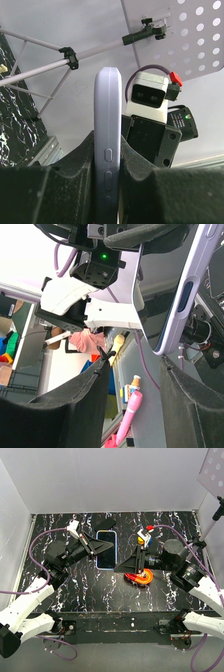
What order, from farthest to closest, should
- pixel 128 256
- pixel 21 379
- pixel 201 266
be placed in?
pixel 21 379, pixel 128 256, pixel 201 266

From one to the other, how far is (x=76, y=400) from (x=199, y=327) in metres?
0.504

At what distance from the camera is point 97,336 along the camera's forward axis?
1.445m

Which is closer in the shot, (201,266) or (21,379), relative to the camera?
(201,266)

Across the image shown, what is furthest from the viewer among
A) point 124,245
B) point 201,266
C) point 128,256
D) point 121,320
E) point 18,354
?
point 18,354

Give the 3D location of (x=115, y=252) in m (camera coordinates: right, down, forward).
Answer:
(0.004, -0.110, 0.280)

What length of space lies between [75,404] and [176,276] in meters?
0.080

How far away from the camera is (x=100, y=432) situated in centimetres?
11.4

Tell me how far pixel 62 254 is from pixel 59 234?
0.456 metres

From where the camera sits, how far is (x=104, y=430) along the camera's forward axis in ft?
3.185

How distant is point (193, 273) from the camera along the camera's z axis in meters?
0.099

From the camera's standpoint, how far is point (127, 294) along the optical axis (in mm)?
810

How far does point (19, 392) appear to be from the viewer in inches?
90.58

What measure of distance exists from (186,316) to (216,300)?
505 mm

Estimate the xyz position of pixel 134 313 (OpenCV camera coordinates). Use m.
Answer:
(0.053, -0.054, 0.504)

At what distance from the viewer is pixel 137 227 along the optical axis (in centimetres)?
12.3

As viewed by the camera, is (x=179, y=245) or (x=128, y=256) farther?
(x=128, y=256)

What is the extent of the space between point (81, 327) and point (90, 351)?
1.021 metres

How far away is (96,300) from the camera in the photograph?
19.97 inches

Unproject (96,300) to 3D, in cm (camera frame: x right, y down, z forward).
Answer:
(-3.4, -8.2, 50.7)

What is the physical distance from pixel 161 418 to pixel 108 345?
55.9cm

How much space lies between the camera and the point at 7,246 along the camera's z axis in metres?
0.664

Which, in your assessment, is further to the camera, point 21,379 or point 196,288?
point 21,379
